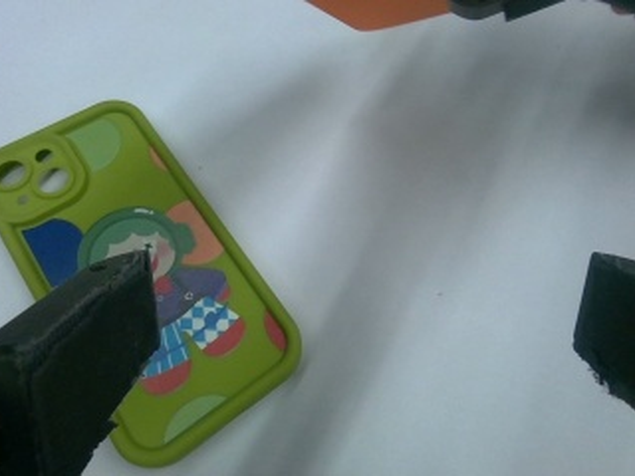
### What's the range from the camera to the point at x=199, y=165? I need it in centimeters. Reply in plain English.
The point at x=199, y=165 is at a depth of 20.8 cm.

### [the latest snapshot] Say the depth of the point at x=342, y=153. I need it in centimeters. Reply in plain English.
The depth of the point at x=342, y=153 is 21.9 cm.

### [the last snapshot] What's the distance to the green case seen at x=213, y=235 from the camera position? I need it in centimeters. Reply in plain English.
The green case seen at x=213, y=235 lies at roughly 18.3 cm from the camera.

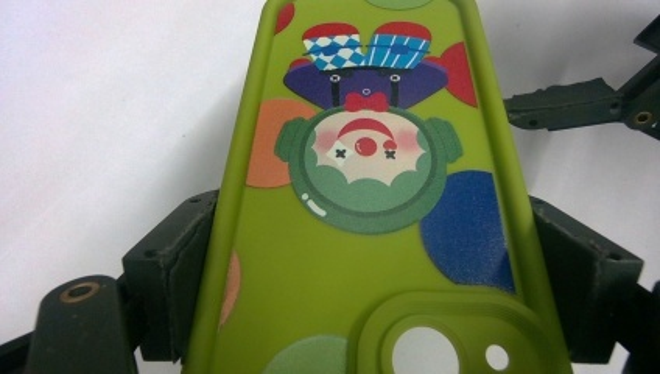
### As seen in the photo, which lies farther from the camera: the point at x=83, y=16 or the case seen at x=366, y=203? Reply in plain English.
As for the point at x=83, y=16 and the case seen at x=366, y=203, the farther away is the point at x=83, y=16.

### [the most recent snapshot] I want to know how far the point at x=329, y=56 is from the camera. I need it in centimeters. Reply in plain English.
Measured from the camera, the point at x=329, y=56 is 9.7 cm away.

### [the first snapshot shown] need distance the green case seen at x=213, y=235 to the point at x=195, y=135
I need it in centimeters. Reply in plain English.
The Euclidean distance from the green case seen at x=213, y=235 to the point at x=195, y=135 measures 6.1 cm.

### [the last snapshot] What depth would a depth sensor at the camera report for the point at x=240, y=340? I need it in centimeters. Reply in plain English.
Looking through the camera, the point at x=240, y=340 is about 6.6 cm away.

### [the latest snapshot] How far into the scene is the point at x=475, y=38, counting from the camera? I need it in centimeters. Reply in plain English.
Seen from the camera, the point at x=475, y=38 lies at a depth of 9.6 cm.

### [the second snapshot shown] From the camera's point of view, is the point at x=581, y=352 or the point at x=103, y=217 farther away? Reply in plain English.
Between the point at x=103, y=217 and the point at x=581, y=352, the more distant from the lens is the point at x=103, y=217.

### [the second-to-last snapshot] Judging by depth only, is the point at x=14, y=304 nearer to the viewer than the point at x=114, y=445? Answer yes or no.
No.

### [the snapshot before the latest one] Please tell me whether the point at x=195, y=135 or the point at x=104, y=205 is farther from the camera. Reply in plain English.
Depth comparison of the point at x=195, y=135 and the point at x=104, y=205: the farther is the point at x=195, y=135.

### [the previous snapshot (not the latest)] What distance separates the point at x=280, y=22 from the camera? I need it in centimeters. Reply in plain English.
In camera coordinates, the point at x=280, y=22 has a depth of 25.1 cm.

